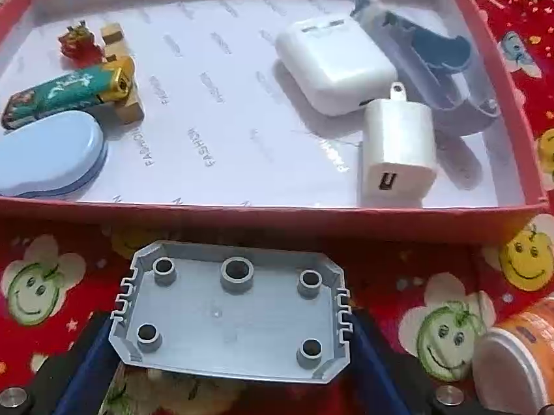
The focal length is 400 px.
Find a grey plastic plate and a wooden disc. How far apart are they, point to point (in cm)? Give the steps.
Grey plastic plate: at (233, 315), depth ≈ 11.5 cm
Wooden disc: at (194, 396), depth ≈ 12.3 cm
Difference across the image ≈ 3.3 cm
Depth difference = 12.3 − 11.5 = 0.8 cm
Total distance = √(difference across the image² + depth difference²) = √(3.3² + 0.8²) = 3.4 cm
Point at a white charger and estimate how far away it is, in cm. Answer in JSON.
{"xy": [397, 152], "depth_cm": 12.7}
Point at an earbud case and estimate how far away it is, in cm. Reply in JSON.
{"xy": [332, 68], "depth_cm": 15.4}
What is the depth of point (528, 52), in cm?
17.6
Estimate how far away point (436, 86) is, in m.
0.157
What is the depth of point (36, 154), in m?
0.164
